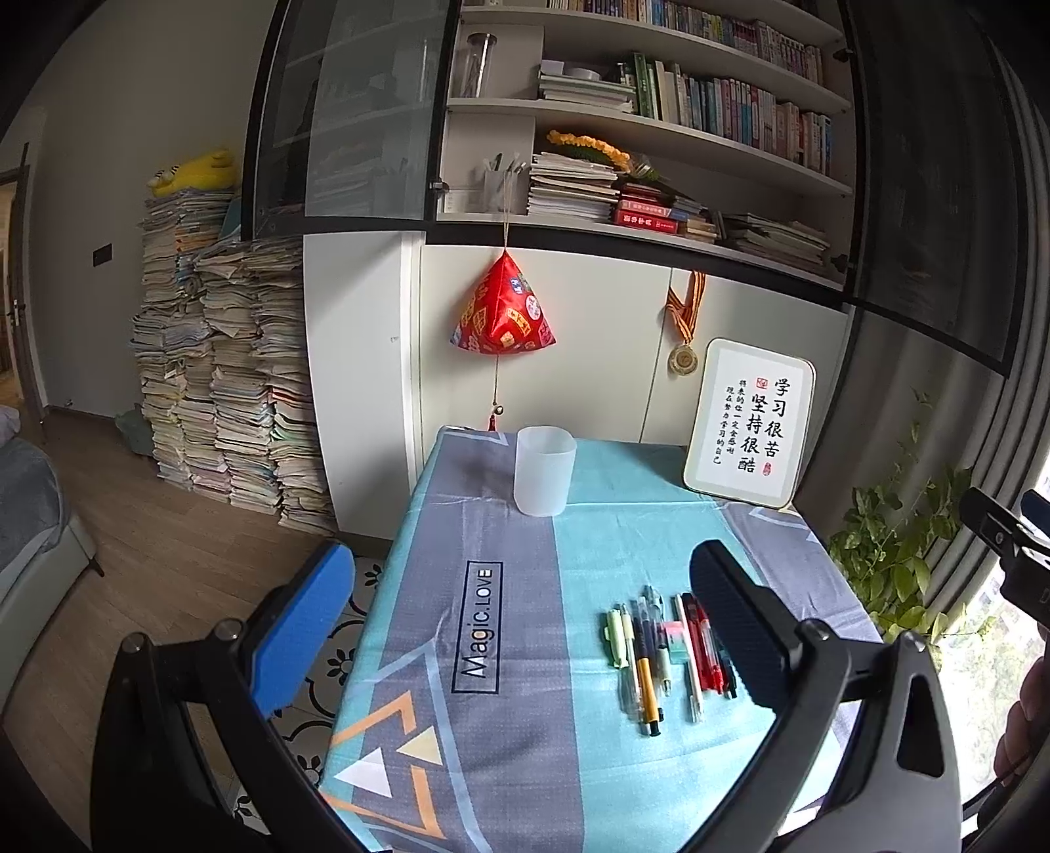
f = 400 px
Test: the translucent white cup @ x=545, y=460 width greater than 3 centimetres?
Yes
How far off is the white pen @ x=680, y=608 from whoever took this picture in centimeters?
About 37.0 centimetres
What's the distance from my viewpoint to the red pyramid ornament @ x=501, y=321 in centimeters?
About 66.4 centimetres
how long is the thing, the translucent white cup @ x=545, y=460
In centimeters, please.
About 11.5 centimetres
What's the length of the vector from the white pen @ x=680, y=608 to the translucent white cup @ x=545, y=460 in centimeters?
About 22.6 centimetres
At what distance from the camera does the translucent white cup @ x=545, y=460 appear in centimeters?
About 46.3 centimetres
